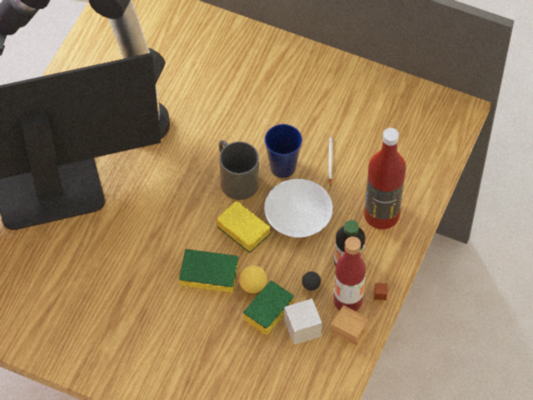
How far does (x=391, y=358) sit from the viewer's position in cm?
403.0

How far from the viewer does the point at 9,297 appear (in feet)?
11.222

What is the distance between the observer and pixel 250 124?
364.6 cm

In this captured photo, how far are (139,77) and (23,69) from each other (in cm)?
124.6

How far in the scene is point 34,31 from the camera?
14.929 feet

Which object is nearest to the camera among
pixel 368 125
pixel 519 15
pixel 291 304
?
pixel 291 304

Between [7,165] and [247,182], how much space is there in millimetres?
498

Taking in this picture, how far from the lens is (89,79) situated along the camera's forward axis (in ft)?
10.730

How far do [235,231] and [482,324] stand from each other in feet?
2.907

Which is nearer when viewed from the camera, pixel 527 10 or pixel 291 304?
pixel 291 304

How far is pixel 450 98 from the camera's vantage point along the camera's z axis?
3.683 meters

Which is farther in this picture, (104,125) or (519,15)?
(519,15)

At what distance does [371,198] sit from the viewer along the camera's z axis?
3.428 metres

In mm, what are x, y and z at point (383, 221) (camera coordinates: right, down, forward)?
(244, 44, 3478)

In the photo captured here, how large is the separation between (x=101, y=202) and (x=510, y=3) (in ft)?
5.180

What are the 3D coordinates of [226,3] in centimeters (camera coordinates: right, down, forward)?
(-9.2, -44.6, 379.2)

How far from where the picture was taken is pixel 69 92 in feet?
10.793
